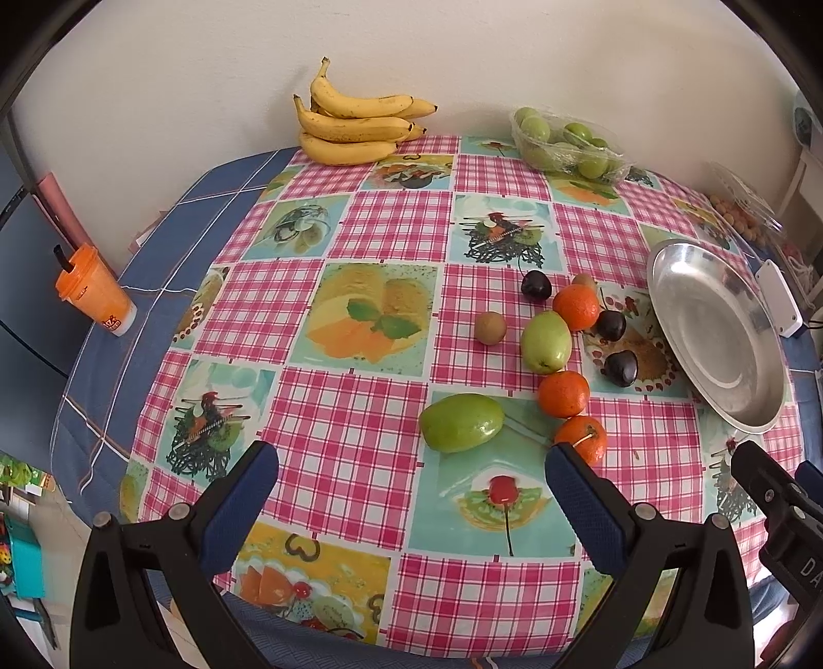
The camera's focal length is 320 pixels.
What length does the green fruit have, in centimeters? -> Around 5.5 cm, longest side.
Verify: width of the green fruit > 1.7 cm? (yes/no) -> Yes
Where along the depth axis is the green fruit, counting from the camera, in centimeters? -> 19.0 cm from the camera.
